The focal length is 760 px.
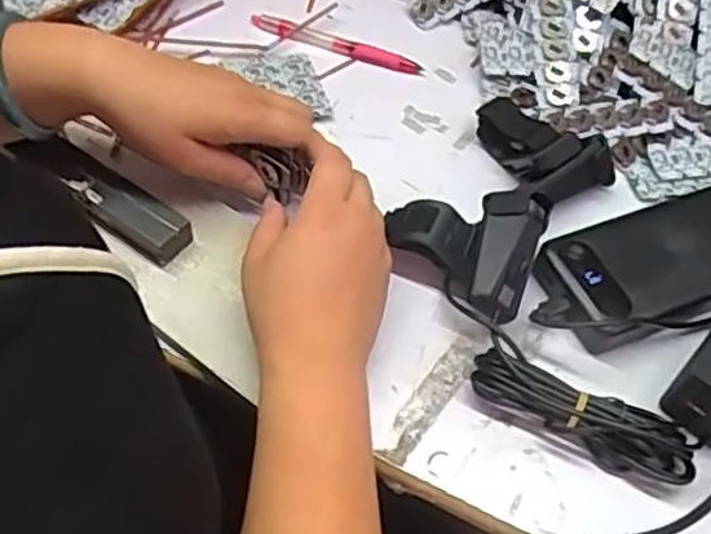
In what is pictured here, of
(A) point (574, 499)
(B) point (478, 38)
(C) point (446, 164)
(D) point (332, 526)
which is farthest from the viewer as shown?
(B) point (478, 38)

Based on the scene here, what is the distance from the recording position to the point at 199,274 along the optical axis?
0.45 meters

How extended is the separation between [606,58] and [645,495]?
1.085ft

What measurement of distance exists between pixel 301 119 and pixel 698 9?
0.33 m

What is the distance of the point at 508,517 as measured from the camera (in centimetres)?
38.6

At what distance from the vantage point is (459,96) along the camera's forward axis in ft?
1.90

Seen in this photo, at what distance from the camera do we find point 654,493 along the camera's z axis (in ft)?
1.30

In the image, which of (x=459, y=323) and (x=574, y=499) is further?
(x=459, y=323)

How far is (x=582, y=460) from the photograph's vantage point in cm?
40.4

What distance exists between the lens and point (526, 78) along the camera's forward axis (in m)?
0.57

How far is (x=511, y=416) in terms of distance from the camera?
417 mm

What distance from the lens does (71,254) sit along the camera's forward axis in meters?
0.31

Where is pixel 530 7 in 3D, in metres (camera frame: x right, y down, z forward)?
(0.136, -0.202, 0.585)

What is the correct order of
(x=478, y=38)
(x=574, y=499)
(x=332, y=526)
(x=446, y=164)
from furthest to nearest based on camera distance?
(x=478, y=38) > (x=446, y=164) > (x=574, y=499) > (x=332, y=526)

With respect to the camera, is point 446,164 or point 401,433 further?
point 446,164

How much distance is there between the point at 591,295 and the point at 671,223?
0.287ft

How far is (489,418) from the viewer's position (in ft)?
1.37

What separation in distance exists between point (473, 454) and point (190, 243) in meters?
0.21

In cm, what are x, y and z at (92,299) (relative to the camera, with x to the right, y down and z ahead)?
(-10.9, 1.3, 31.3)

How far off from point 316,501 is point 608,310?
0.693 ft

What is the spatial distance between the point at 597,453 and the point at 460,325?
10.4 centimetres

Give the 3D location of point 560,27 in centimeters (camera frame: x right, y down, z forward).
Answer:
(15.6, -18.2, 57.5)

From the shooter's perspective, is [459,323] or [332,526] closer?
[332,526]
